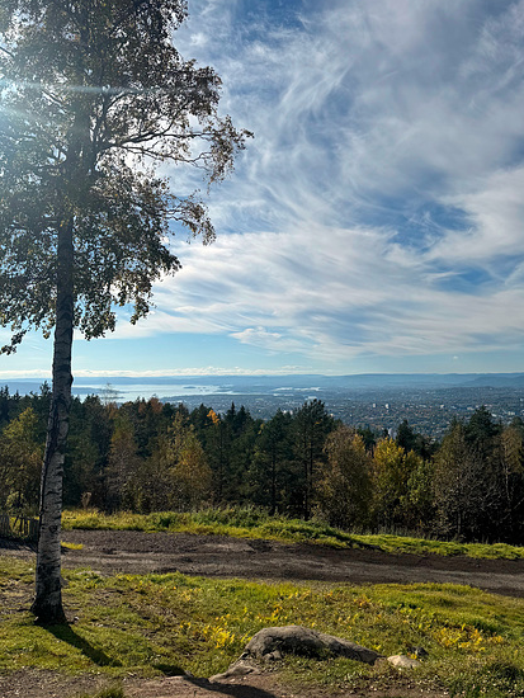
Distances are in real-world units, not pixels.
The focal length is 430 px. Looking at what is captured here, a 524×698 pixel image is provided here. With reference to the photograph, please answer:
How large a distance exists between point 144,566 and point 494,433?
64228 mm

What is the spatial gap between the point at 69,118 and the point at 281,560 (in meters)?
18.4

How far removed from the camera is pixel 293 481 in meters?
55.1

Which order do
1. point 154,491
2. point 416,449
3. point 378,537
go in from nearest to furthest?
point 378,537 → point 154,491 → point 416,449

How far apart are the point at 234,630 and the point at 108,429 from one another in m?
71.3

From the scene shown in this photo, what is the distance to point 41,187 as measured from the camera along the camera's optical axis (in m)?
10.3

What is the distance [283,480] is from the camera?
184ft

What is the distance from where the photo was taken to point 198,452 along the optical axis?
2208 inches

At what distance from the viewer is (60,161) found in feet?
35.7

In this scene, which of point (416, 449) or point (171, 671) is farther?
point (416, 449)

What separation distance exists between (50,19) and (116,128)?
104 inches

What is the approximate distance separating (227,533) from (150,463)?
1125 inches

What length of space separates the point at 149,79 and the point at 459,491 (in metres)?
43.9

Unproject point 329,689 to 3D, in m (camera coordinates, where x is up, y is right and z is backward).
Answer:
(-5.91, 1.17, -7.53)

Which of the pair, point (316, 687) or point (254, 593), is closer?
point (316, 687)

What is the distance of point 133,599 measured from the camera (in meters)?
12.5

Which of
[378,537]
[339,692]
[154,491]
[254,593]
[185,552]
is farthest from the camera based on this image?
[154,491]

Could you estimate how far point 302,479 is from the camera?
175 ft

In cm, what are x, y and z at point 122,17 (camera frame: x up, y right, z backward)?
(821, -345, -1079)

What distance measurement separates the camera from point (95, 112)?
1082 cm

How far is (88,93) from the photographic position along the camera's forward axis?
34.1 feet

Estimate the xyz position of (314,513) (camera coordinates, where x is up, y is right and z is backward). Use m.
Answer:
(-15.60, 4.96, -41.14)

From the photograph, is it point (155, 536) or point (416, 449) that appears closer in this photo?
point (155, 536)
